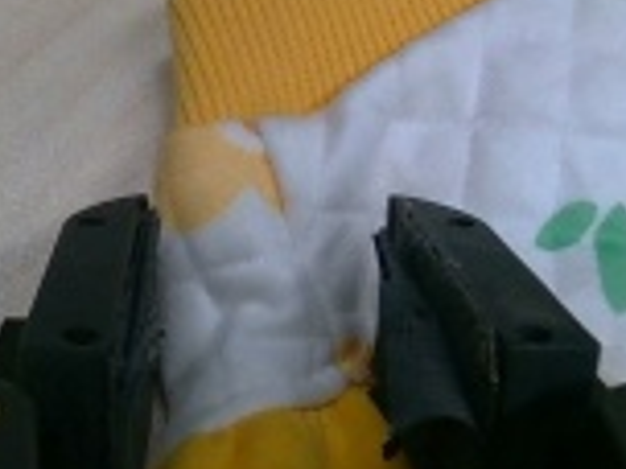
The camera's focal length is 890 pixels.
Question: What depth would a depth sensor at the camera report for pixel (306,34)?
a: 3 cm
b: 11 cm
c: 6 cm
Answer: b

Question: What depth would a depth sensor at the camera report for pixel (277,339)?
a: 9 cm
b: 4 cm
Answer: a

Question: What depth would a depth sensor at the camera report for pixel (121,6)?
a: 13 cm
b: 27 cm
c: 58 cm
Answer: a

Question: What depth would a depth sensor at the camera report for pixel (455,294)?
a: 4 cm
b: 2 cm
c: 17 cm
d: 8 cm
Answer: d

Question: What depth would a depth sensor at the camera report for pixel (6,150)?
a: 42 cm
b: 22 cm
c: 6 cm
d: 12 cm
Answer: d

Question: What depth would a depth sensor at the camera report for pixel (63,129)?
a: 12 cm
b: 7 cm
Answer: a

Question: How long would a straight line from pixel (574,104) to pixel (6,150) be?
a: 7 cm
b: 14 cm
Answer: a

